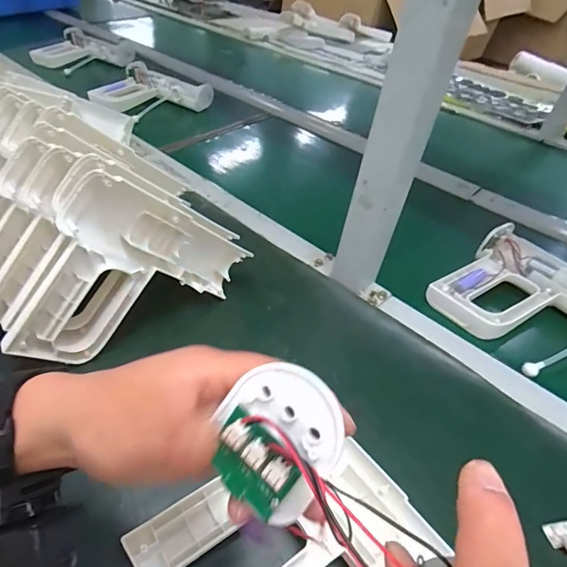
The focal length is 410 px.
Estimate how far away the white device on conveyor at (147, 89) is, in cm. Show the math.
Opposite edges: (87, 92), (213, 97)
Real size ≈ 27.8 cm
Size in the image = √((213 − 87)² + (97 − 92)²) = 126 px
Depth = focal length × real size / size in the image = 410 × 27.8 / 126 = 90.5 cm
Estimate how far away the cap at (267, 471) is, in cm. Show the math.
Opposite edges: (278, 362), (278, 527)
Real size ≈ 6.4 cm
Size in the image = 527 − 362 = 165 px
Depth = focal length × real size / size in the image = 410 × 6.4 / 165 = 15.9 cm
